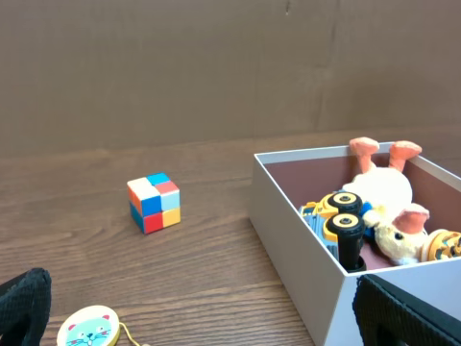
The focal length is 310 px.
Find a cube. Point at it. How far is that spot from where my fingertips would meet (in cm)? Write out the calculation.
Where the fingertips would meet: at (201, 284), depth: about 9.5 cm
Cube: at (153, 190), depth: about 37.2 cm
Ahead = object depth - fingertip depth = 37.2 - 9.5 = 27.7 cm
Right of the fingertips: about -6.0 cm
Down from the fingertips: about -1.4 cm
Total distance = sqrt(ahead^2 + right^2 + down^2) = sqrt(27.7^2 + (-6.0)^2 + (-1.4)^2) = 28.4 cm
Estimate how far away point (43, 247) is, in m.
0.359
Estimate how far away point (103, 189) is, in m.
0.468
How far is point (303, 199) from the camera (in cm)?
41.0
